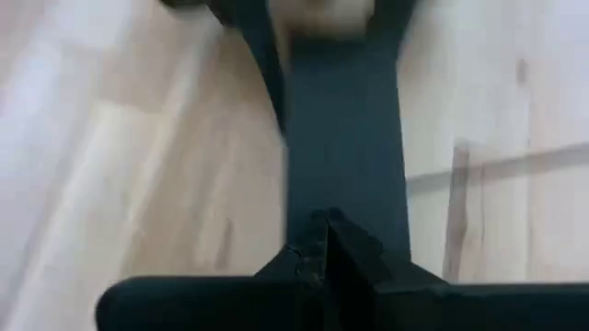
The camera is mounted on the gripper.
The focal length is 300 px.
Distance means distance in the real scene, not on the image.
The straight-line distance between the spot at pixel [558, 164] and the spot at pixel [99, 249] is 28.7 cm.
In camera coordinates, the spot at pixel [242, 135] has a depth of 18.5 cm.
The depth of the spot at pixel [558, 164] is 19.1 cm.
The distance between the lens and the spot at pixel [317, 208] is 11.3 cm.
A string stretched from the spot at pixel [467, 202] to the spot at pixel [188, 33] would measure 21.4 cm.
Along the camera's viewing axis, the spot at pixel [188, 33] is 20.2 cm out.
